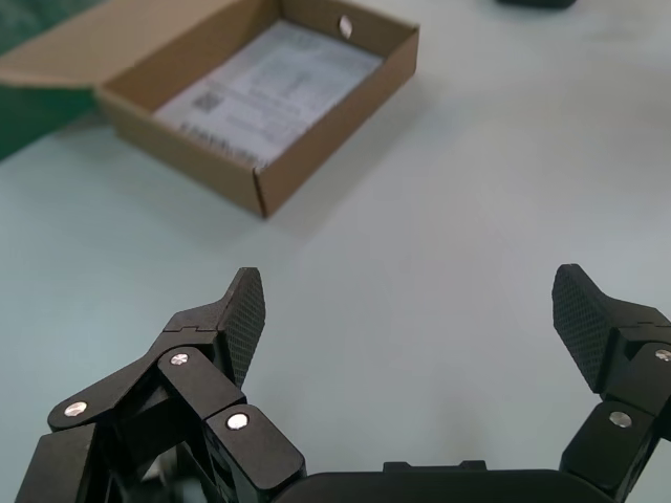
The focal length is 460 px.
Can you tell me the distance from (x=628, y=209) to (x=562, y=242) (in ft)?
0.244

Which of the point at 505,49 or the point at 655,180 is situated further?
the point at 505,49

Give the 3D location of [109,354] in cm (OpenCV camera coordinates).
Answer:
(-16.2, 7.5, 34.3)

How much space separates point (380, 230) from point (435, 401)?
0.149 meters

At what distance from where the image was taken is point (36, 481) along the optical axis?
3.14 inches

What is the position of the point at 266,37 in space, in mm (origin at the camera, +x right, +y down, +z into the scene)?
(-78, -246, 533)

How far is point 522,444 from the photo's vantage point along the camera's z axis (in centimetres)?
27.7

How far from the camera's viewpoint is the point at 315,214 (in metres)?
0.399

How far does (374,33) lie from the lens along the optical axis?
0.477 metres

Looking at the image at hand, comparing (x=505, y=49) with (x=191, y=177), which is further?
(x=505, y=49)

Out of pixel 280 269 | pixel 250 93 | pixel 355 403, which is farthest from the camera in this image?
pixel 250 93

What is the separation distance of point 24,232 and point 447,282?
363 mm

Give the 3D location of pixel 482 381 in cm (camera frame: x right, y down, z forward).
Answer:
(10.1, 8.9, 30.3)

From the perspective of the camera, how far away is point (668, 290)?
1.061 feet

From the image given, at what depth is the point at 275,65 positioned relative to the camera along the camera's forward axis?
1.652 ft

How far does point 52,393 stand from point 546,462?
0.332 meters

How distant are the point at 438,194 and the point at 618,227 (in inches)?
6.03

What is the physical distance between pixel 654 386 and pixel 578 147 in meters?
0.395

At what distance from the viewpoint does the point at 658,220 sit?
361 mm

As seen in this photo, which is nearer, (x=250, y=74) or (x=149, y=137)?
(x=149, y=137)

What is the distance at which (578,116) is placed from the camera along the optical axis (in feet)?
1.464

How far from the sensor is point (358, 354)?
1.065ft

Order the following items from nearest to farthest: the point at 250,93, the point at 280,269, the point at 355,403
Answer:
the point at 355,403
the point at 280,269
the point at 250,93
